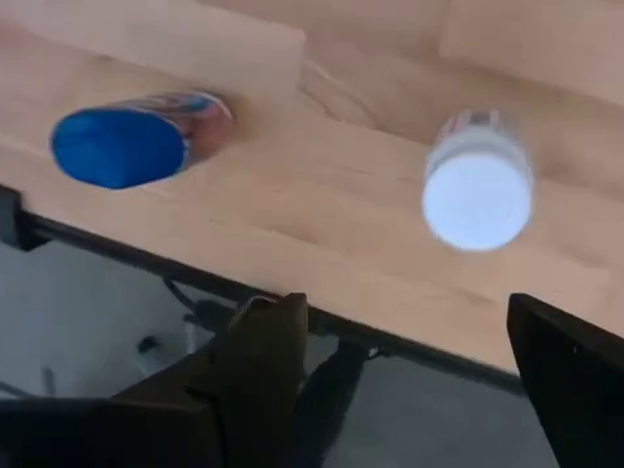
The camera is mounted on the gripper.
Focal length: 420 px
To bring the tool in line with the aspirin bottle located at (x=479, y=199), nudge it right.
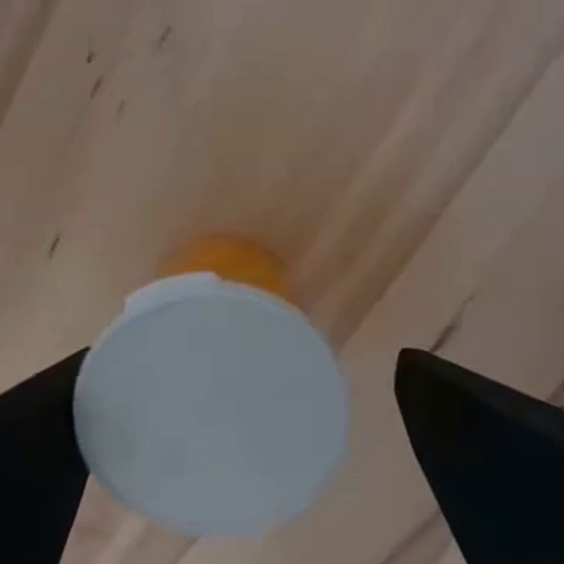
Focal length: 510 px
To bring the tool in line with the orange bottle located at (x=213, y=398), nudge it left.
